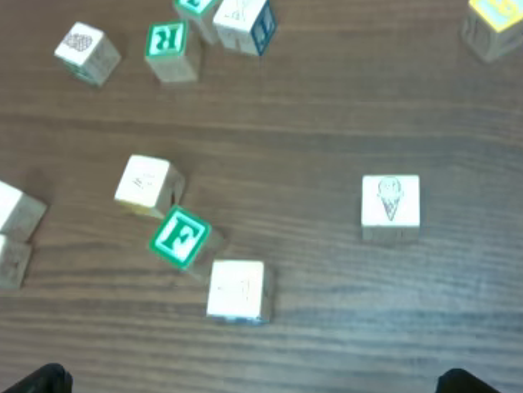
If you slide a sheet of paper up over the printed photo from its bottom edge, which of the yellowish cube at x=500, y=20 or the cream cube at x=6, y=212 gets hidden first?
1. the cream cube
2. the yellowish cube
1.
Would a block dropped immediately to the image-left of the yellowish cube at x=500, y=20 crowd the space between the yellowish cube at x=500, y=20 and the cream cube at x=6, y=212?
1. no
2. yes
2.
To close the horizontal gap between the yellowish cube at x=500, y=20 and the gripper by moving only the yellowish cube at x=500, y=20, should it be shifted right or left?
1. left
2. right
1.
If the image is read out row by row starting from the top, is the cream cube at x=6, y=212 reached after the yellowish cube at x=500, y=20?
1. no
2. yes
2.
